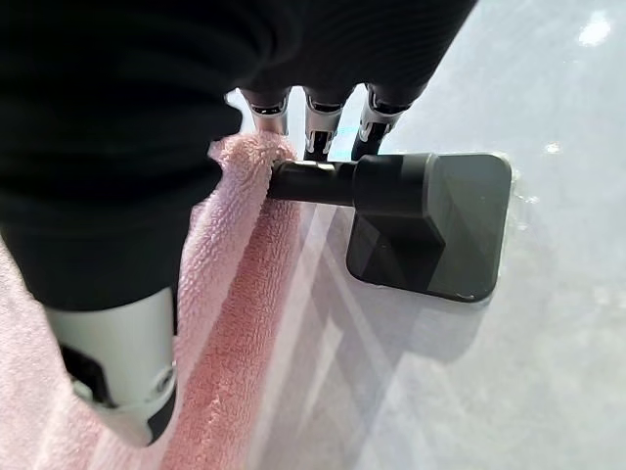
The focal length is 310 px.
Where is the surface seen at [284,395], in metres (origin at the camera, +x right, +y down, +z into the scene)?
(-0.011, 0.115, 0.245)

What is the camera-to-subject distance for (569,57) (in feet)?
0.69

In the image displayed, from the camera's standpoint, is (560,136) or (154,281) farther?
(560,136)

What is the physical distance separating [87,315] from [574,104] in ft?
0.94

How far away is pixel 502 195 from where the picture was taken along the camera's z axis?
0.21 m

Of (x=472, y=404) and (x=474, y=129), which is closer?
(x=472, y=404)

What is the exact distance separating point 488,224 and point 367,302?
9.7cm

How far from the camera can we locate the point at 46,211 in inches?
1.79

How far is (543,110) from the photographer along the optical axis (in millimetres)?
212

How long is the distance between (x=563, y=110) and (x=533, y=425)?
199 mm

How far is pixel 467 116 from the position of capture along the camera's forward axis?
0.24 metres

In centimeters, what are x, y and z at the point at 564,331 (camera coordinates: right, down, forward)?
(15.2, 4.7, 17.6)

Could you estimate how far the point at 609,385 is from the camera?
16.0cm

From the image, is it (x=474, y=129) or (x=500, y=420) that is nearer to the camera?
(x=500, y=420)

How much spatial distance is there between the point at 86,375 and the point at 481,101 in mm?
284

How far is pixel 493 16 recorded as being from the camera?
24.5 cm

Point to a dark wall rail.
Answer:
(323, 180)

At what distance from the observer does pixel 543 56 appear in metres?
0.22
